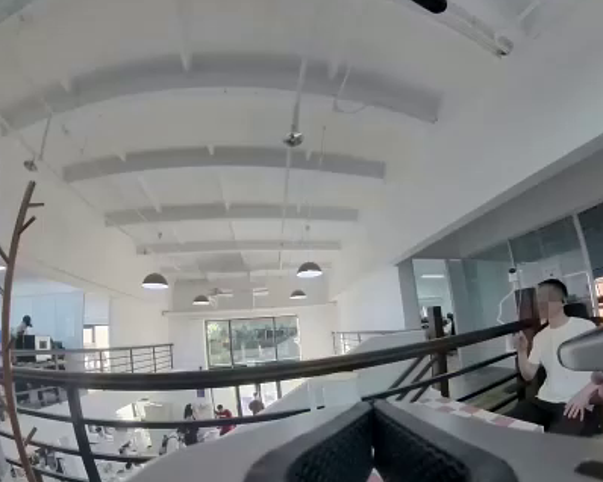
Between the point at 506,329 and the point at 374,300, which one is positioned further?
the point at 374,300

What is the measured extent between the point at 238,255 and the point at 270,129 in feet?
13.91

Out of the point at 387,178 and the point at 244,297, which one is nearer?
the point at 387,178

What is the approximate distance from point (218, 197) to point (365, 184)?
2.90 m

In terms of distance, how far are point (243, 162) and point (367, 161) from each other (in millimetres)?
2020

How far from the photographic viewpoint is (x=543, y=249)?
2271mm

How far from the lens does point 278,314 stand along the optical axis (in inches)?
267.29

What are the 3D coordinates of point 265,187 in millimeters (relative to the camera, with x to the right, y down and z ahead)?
(-685, -1021, 4494)

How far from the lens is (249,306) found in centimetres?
681.7

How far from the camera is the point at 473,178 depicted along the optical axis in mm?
1880

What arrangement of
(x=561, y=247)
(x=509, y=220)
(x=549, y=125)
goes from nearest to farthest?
(x=549, y=125)
(x=561, y=247)
(x=509, y=220)

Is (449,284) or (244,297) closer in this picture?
(449,284)

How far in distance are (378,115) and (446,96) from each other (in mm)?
900

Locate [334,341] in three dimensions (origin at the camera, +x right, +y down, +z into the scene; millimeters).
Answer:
(912, 3103, 6546)

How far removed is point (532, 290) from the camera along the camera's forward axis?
1.21 m

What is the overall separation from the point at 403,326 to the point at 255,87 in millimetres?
4097

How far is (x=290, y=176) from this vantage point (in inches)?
161.67

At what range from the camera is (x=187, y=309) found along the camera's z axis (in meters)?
6.73

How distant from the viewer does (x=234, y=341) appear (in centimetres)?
633.2

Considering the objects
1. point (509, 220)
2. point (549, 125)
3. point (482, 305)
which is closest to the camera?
point (549, 125)

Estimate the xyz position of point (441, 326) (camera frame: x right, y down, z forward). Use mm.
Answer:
(1806, 1097, 2443)

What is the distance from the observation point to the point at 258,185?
443.7cm

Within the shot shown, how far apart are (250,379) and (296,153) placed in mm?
3477
